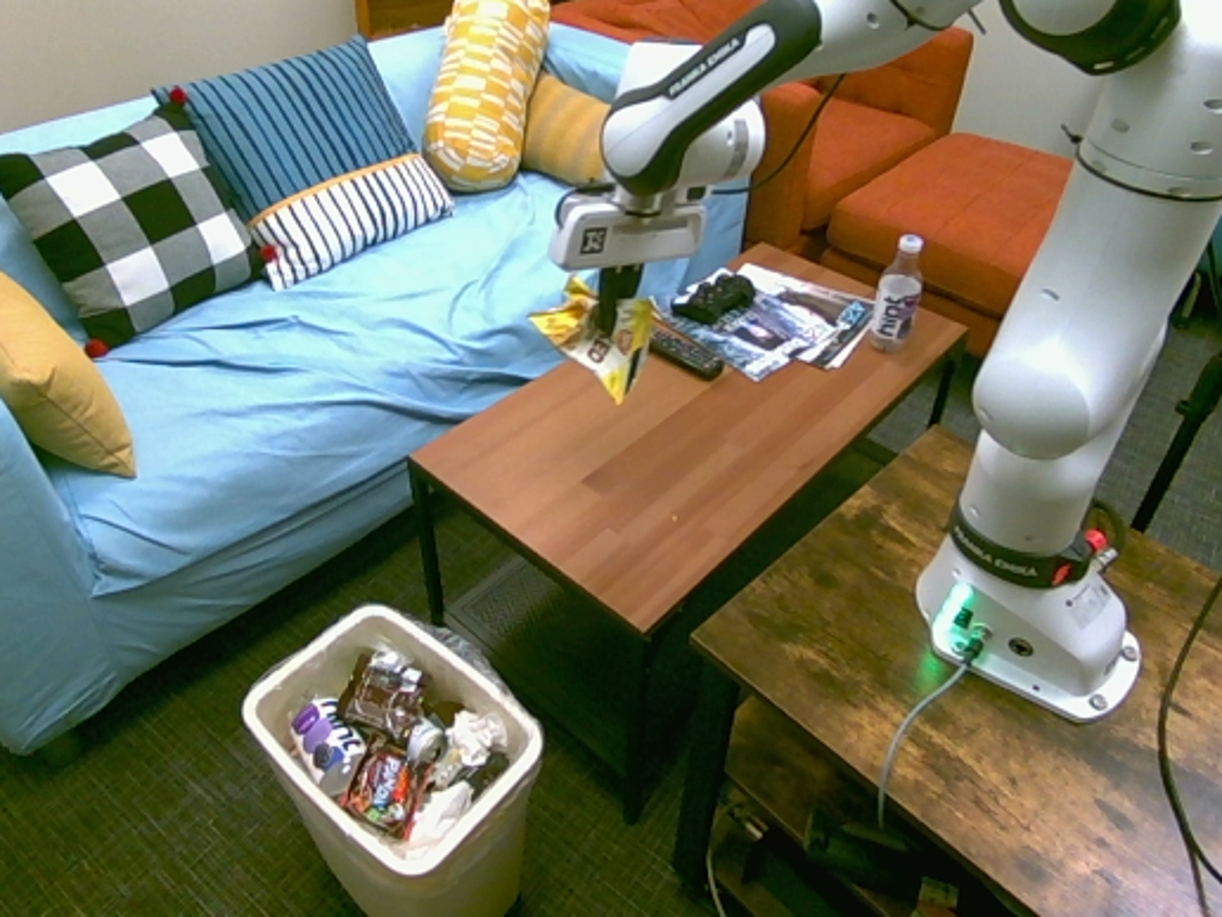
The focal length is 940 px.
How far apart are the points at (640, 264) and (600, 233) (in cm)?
8.5
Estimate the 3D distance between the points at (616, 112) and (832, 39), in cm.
21.2
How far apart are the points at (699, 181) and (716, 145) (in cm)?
3.9
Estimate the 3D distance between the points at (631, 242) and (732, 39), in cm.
32.0
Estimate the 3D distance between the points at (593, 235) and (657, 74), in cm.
18.5
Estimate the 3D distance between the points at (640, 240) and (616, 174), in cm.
19.1
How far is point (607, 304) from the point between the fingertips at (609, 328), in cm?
3.9
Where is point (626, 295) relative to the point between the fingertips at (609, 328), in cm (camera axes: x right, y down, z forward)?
1.9, -3.9, -2.9
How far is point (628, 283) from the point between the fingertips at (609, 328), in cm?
6.7
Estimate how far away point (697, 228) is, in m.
1.116
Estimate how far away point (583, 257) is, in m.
1.041
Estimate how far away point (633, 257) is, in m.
1.083
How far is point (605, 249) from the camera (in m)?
1.053
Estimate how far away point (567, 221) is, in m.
1.015
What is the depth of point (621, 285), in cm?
110.5
